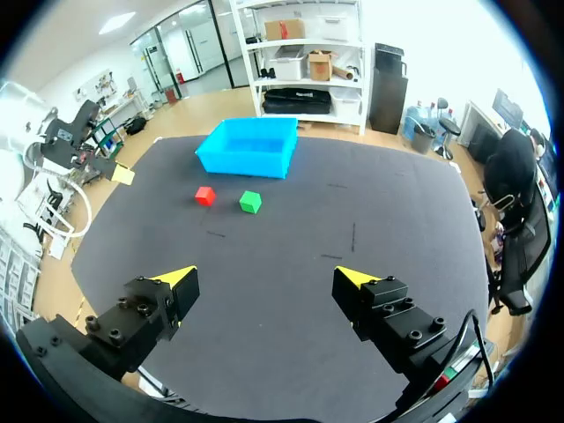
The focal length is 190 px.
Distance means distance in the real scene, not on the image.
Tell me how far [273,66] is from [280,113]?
1.784ft

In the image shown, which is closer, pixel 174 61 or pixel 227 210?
pixel 227 210

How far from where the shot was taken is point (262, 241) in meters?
0.34

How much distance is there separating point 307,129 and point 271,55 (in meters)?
0.97

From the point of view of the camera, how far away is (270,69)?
4.763 feet

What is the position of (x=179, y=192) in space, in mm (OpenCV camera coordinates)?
(-247, -35, 453)

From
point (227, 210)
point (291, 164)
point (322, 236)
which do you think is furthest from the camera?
point (291, 164)

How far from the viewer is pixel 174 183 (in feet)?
1.58

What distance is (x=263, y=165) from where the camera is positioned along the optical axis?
1.311ft

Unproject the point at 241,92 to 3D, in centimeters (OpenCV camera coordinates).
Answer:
(-54.3, -201.9, 288.1)

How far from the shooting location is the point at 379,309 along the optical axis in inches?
2.42

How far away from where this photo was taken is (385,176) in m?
0.38

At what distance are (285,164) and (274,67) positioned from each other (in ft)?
4.88

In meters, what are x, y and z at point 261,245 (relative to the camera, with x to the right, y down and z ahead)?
(-0.020, 0.072, 0.330)

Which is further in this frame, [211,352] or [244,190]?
[244,190]

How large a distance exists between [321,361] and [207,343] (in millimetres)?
179

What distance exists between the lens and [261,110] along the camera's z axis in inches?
71.62

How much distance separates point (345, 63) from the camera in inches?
54.30

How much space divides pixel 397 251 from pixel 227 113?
2.65 metres

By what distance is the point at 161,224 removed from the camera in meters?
0.40

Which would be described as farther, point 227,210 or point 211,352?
point 227,210

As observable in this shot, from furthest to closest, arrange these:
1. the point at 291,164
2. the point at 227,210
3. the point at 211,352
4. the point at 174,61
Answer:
the point at 174,61
the point at 291,164
the point at 227,210
the point at 211,352

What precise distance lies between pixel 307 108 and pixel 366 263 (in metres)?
1.77
